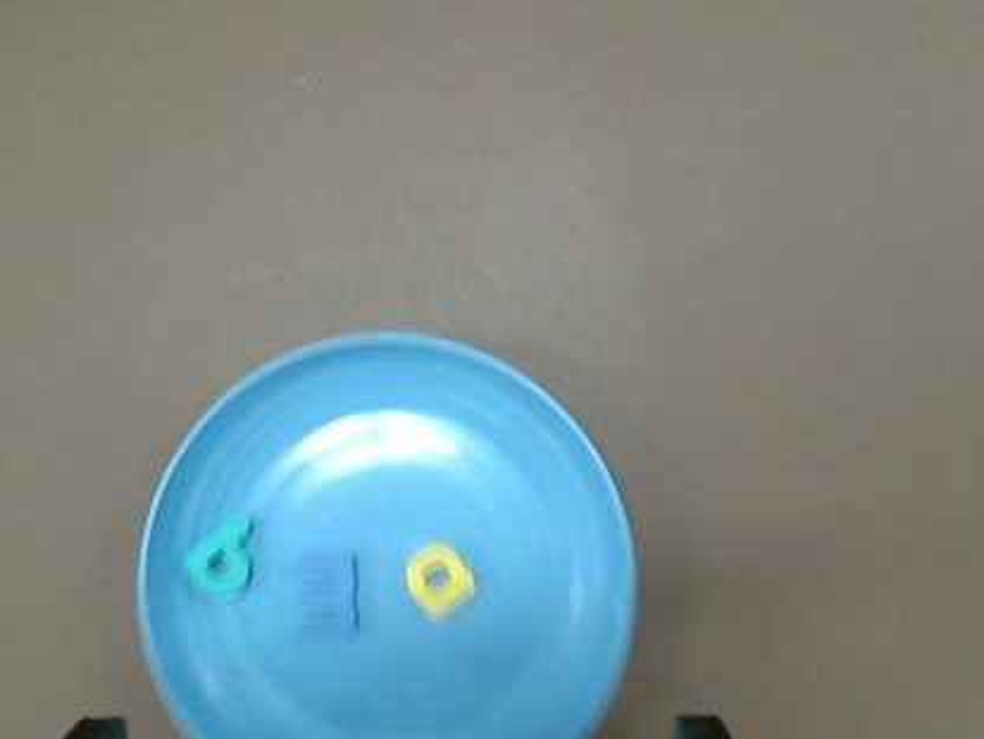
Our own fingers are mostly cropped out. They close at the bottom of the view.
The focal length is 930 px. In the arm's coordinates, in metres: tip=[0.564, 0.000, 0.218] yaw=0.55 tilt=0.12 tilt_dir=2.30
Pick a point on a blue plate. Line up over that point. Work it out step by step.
Blue plate: at (389, 568)
Spot straight below the gripper: (450, 550)
Error right in the image ≈ -0.025 m
Error up in the image ≈ -0.007 m
Image right, in the arm's axes = (cos(yaw), sin(yaw)) = (cos(0.55), sin(0.55)) = (0.853, 0.523)
Image up, in the arm's axes = (-sin(yaw), cos(yaw)) = (-0.523, 0.853)
Move = error right * image right + error up * image up = -0.025 * (0.853, 0.523) + (-0.007) * (-0.523, 0.853) = (-0.018, -0.019) m
Goal = tip + move = (0.564, 0.000) + (-0.018, -0.019) = (0.546, -0.019) m
Distance to move = sqrt((-0.018)^2 + (-0.019)^2) = 0.026 m
Lined up to begin with (within 0.02 m)? 0.026 >= 0.02, so no
